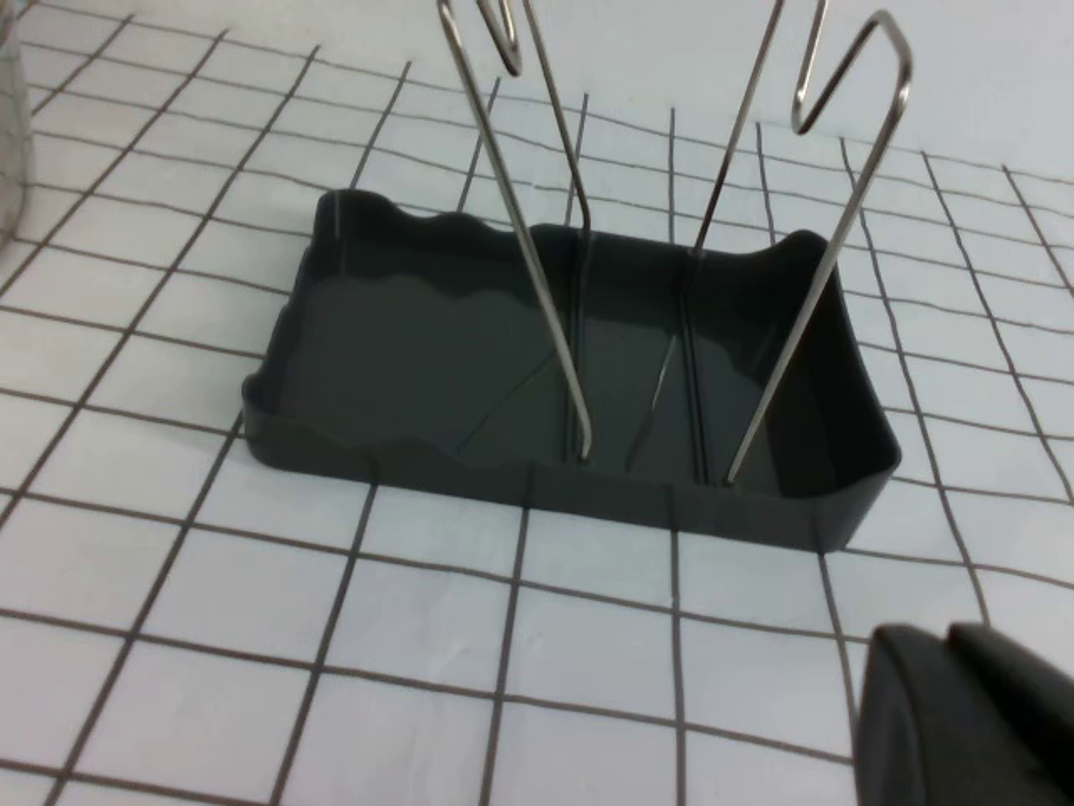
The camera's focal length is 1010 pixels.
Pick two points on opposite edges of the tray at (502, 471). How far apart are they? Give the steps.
Actual size ~ 22.1 cm
Opposite edges: (282, 310), (878, 402)
Size in pixels = sqrt((878 - 282)**2 + (402 - 310)**2) = 603 px
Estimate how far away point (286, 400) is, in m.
0.358
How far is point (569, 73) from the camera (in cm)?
54.2
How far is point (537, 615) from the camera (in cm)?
31.2
